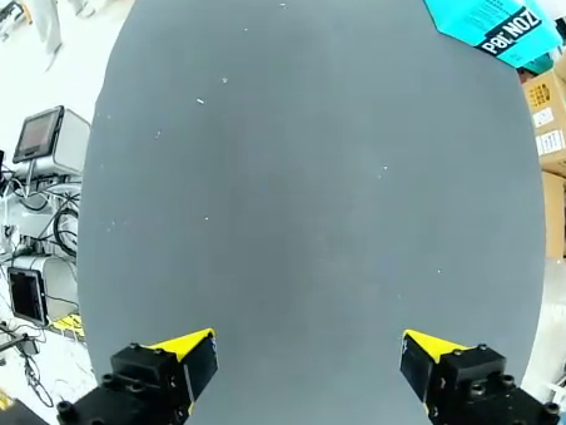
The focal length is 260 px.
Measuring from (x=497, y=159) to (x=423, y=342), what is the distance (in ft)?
1.150

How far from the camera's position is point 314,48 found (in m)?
0.271

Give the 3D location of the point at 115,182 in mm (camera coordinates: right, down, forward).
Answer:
(-181, -35, 242)

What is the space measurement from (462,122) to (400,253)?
20.8 centimetres

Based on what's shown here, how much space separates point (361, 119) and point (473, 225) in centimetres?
19.5

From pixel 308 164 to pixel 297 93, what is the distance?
8.2 centimetres

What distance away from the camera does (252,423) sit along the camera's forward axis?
22.9 centimetres

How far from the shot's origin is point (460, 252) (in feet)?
0.870

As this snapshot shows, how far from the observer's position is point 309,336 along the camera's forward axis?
0.244 metres

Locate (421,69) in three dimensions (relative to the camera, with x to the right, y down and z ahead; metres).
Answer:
(0.181, -0.199, 0.283)

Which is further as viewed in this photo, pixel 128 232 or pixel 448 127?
pixel 448 127

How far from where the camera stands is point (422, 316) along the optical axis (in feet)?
0.835

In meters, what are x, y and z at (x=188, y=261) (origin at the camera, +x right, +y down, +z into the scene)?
(-0.092, 0.046, 0.241)

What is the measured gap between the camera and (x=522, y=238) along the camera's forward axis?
279 mm

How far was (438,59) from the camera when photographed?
0.949 feet

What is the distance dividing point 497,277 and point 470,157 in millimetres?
173

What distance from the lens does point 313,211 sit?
0.835 ft

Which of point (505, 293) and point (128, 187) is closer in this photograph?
point (128, 187)

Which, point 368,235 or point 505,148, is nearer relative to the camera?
point 368,235

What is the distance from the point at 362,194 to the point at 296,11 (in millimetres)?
259

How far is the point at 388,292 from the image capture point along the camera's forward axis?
0.832 feet
